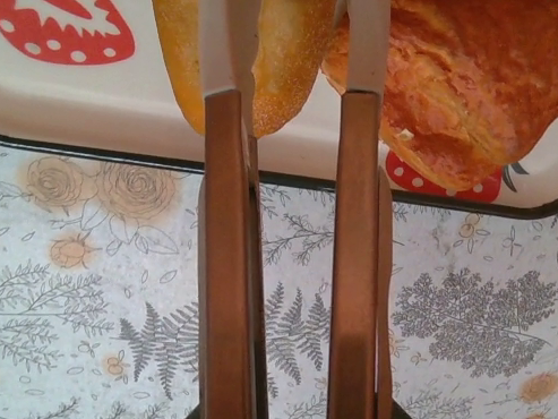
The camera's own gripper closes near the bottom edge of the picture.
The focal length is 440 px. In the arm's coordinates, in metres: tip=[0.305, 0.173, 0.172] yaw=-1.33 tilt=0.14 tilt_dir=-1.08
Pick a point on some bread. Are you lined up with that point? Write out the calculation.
Bread: pixel (486, 67)
Where the gripper would land: (294, 416)
Error right in the picture ≈ 0.099 m
Error up in the picture ≈ 0.067 m
Picture right, in the arm's axes = (cos(yaw), sin(yaw)) = (cos(-1.33), sin(-1.33)) = (0.238, -0.971)
Picture up, in the arm's axes = (-sin(yaw), cos(yaw)) = (0.971, 0.238)
Move = error right × picture right + error up × picture up = 0.099 × (0.238, -0.971) + 0.067 × (0.971, 0.238) = (0.089, -0.080) m
Goal = tip + move = (0.305, 0.173) + (0.089, -0.080) = (0.394, 0.093) m
Distance to move = √(0.089² + (-0.080)²) = 0.120 m
Lined up (within 0.02 m)? 0.120 ≥ 0.02, so no
